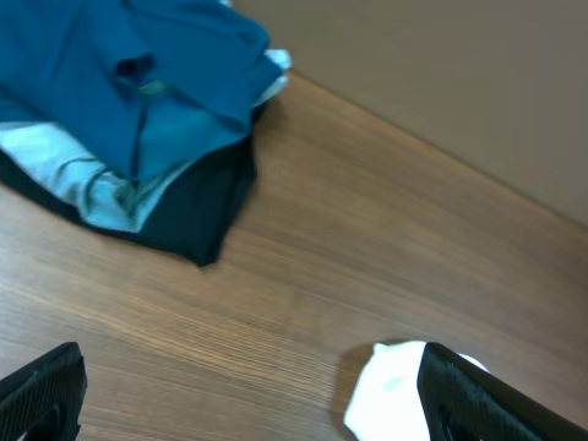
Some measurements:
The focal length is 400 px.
[INFO] z offset the point at (402, 330) from the point at (325, 390) (centimetres): 6.6
[INFO] z offset the point at (512, 321) from the point at (306, 207) (centimetres): 8.4
[INFO] the point at (512, 140) / the point at (309, 116) distance (centimetres): 27.7
[INFO] the point at (512, 140) distance from lens (centimetres): 55.8
[INFO] est. distance the point at (402, 330) to the point at (325, 390) (centimetres): 12.1
[INFO] depth at the point at (309, 116) (centimetres): 51.4
[INFO] the point at (512, 321) to the point at (373, 201) straight line (centimetres): 24.7
[INFO] sensor-to-point at (373, 201) distance (centimetres): 51.3
